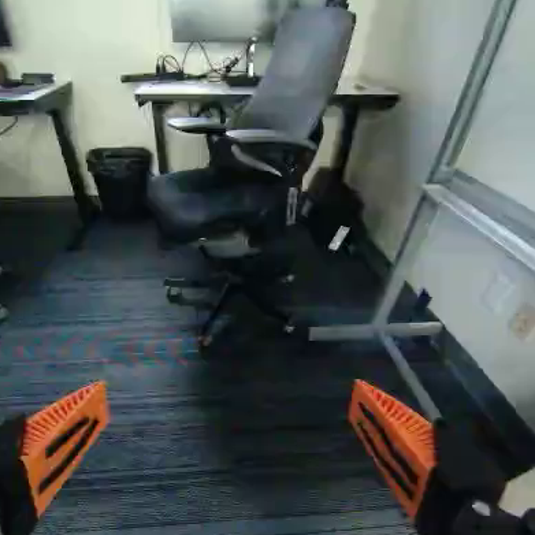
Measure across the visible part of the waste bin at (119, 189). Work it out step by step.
Actual size: about 42.6 cm
Edge pixels: (119, 148), (119, 219)
Size in the image = 219 - 148 = 71 px
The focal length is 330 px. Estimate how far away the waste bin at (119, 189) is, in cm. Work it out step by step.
Distance from the camera = focal length * actual size / size in the image = 330 * 42.6 / 71 = 198.0 cm
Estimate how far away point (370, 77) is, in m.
1.772
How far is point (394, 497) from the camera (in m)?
0.912
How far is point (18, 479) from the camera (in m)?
0.113
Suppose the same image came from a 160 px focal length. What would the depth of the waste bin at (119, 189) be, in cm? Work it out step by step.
Distance from the camera = focal length * actual size / size in the image = 160 * 42.6 / 71 = 96.0 cm
